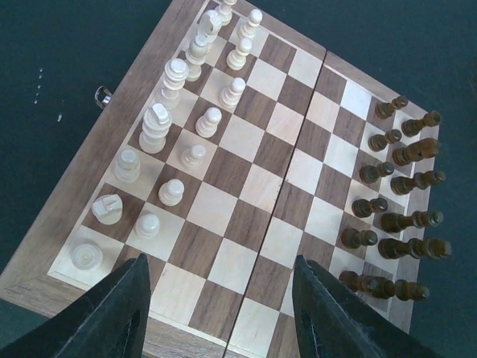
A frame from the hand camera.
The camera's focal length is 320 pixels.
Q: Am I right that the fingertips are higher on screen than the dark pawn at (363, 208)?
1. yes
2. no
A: 2
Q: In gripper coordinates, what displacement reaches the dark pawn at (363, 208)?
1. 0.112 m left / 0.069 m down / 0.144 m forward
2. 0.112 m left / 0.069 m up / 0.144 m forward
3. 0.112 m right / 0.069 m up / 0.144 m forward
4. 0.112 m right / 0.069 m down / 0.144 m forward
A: 4
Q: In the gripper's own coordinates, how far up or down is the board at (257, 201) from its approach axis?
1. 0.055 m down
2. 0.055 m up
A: 1
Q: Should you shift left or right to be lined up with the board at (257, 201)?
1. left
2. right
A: 2
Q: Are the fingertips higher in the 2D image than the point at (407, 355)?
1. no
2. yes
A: 2
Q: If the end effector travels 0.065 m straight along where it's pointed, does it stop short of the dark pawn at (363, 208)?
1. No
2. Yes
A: 2
